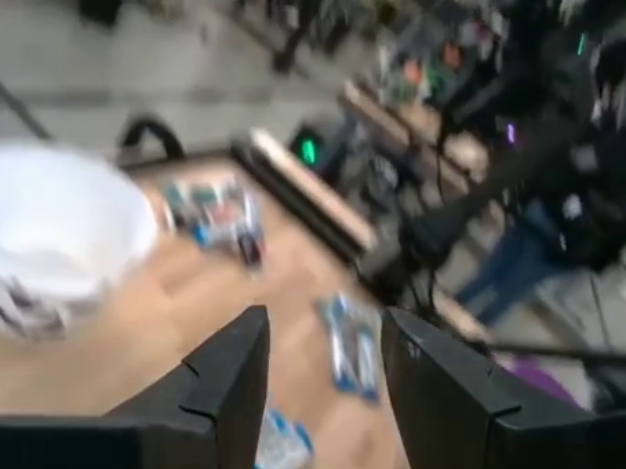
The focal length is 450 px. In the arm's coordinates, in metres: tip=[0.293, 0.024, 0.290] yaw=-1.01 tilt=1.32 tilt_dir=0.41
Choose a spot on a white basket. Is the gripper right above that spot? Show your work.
White basket: pixel (46, 248)
Going straight down, the gripper lands: below the image
Gap right in the image: about -0.124 m
Gap up in the image: about 0.289 m
Image right, in the arm's axes = (cos(yaw), sin(yaw)) = (cos(-1.01), sin(-1.01)) = (0.532, -0.847)
Image up, in the arm's axes = (-sin(yaw), cos(yaw)) = (0.847, 0.532)
Move = gap right * image right + gap up * image up = -0.124 * (0.532, -0.847) + 0.289 * (0.847, 0.532) = (0.179, 0.259) m
Target = tip + move = (0.293, 0.024) + (0.179, 0.259) = (0.472, 0.283) m
Distance to move = sqrt(0.179^2 + 0.259^2) = 0.315 m
Lined up (within 0.02 m)? 0.315 >= 0.02, so no
